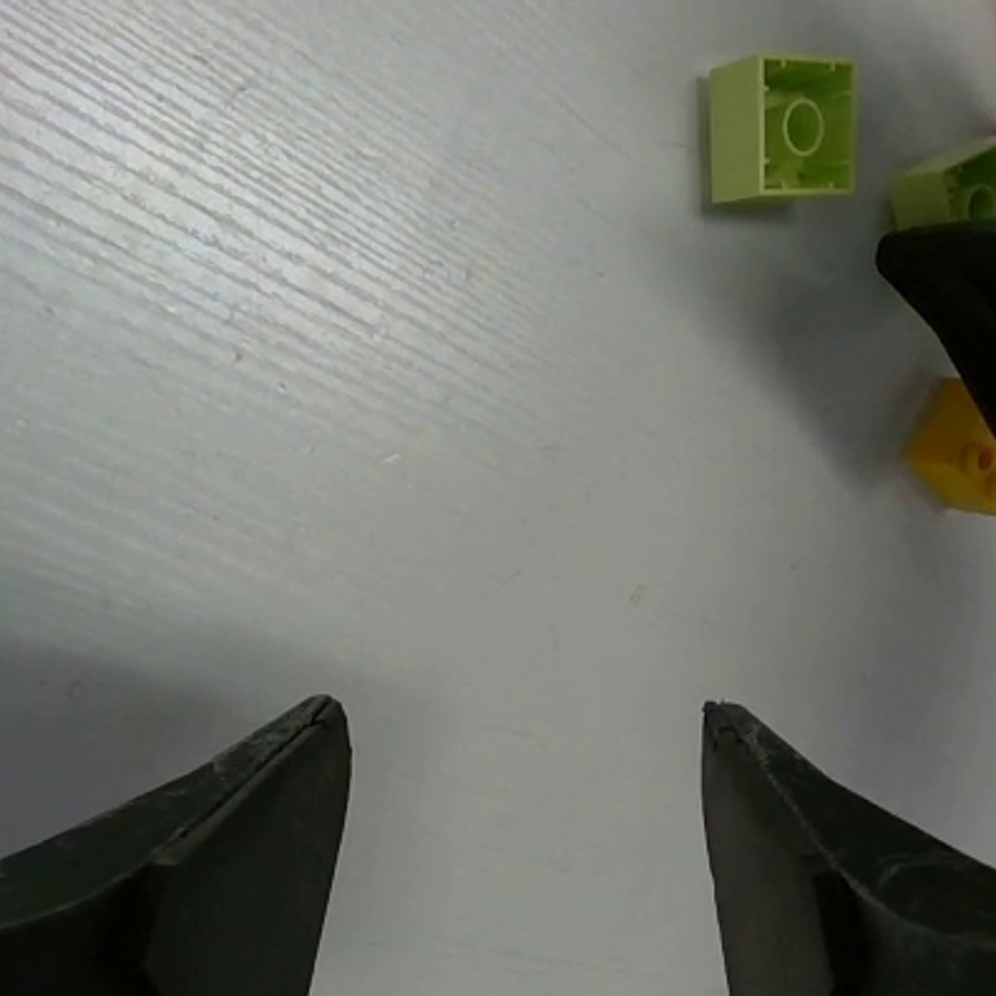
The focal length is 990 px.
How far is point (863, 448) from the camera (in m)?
0.307
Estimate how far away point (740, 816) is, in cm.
11.4
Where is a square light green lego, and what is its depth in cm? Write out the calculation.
Position in the image: (780, 106)
Edges: (710, 129), (853, 129)
Apparent size = 853 - 710 = 143 px
Real size ≈ 3.7 cm
Depth = focal length * real size / apparent size = 990 * 3.7 / 143 = 25.6 cm
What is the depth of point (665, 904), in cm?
31.1
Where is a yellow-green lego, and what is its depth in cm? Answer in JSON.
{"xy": [969, 182], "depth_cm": 27.9}
